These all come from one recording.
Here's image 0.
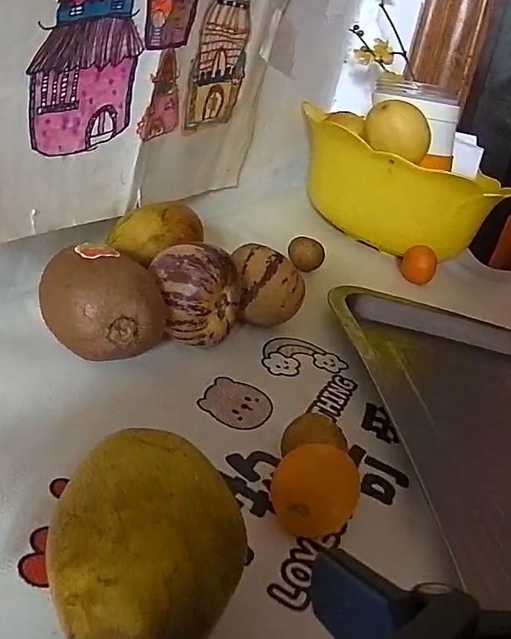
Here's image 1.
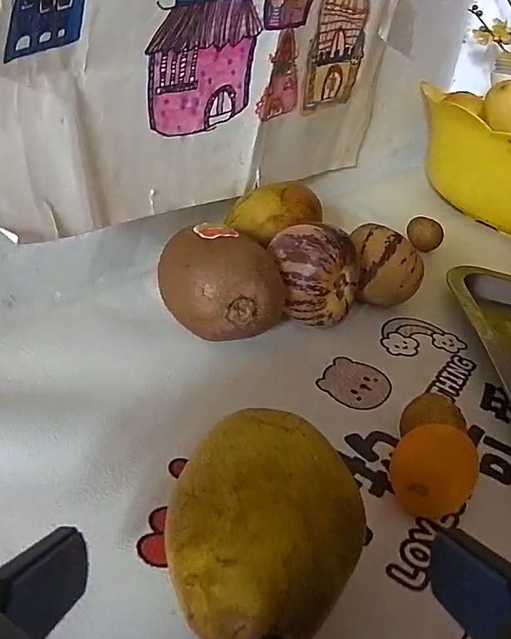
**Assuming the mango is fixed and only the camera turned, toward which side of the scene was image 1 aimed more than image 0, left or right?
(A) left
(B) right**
A

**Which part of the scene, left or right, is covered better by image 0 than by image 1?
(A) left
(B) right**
B

